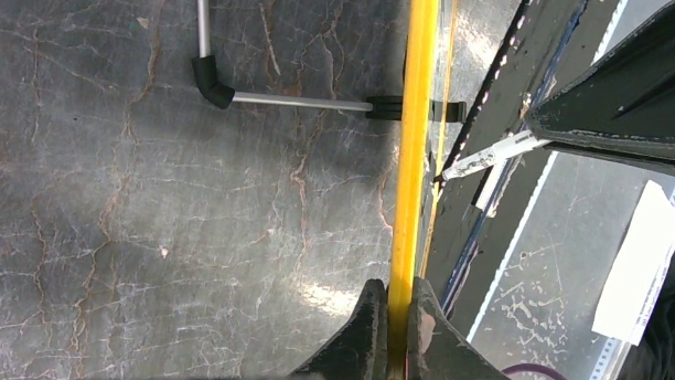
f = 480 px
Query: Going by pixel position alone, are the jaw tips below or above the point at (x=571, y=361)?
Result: In the photo, the jaw tips are above the point at (x=571, y=361).
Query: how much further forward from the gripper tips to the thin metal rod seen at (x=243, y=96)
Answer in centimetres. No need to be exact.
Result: 12 cm from the fingertips.
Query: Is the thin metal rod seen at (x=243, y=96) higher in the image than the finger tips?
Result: Yes.
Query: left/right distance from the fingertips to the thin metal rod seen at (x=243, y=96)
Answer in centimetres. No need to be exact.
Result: Close to 8 cm to the left.
